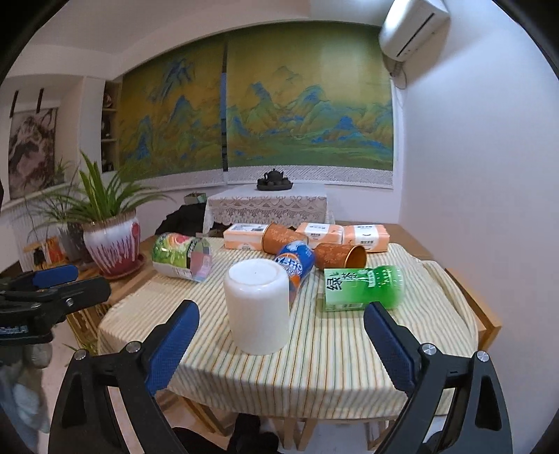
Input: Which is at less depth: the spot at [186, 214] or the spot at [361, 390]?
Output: The spot at [361, 390], I think.
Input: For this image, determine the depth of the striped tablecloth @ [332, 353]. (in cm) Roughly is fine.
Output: Looks like 23 cm.
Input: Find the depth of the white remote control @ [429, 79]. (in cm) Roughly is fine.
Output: I can't spot any white remote control.
